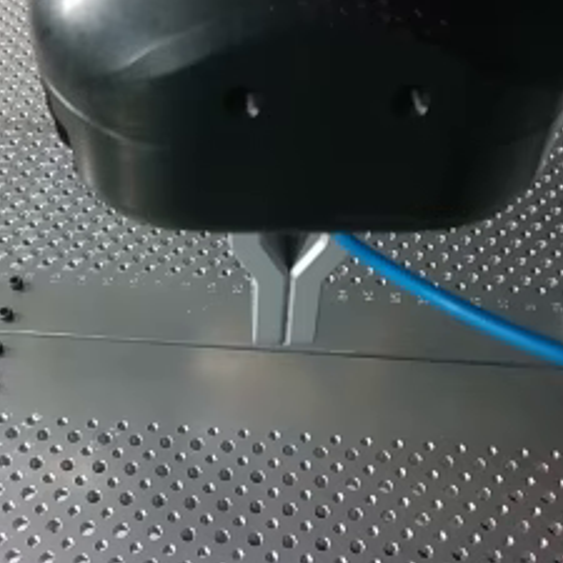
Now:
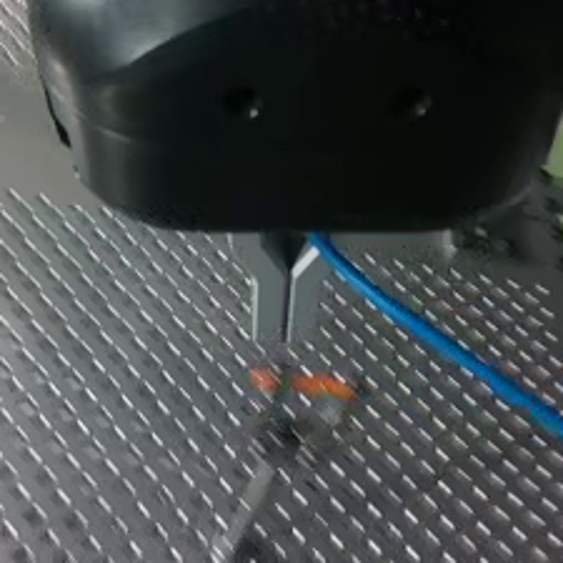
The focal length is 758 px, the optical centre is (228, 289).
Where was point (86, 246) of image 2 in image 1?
[231, 477]
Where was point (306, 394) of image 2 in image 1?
out of view
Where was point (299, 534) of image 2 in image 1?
out of view
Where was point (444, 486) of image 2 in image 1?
out of view
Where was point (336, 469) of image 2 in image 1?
out of view
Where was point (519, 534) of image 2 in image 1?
out of view
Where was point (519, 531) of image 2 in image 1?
out of view
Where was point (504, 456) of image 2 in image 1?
out of view
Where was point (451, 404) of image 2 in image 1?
out of view
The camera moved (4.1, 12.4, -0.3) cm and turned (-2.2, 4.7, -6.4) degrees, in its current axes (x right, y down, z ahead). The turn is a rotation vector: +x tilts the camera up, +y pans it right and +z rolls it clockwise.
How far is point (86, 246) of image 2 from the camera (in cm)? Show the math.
Match in image 1: (231, 477)
Lens distortion: small
With the camera's turn undone = (231, 477) rotated by (2.2, -4.7, 6.4) degrees = (150, 443)
Disparity in y = 443 - 246 = 197 px
Pixels from centre = 443 - 289 = 154 px
Depth = (focal length * move down - pixels from centre * move ahead) / disparity = (758 * 12.4 - 154 * (-0.3)) / 197 = (9399.2 - (-46.2)) / 197 = 9445.4 / 197 = 47.9 cm
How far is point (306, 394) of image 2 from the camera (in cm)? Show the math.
Match in image 1: out of view, so can't triangulate
Estimated depth: about 44.0 cm
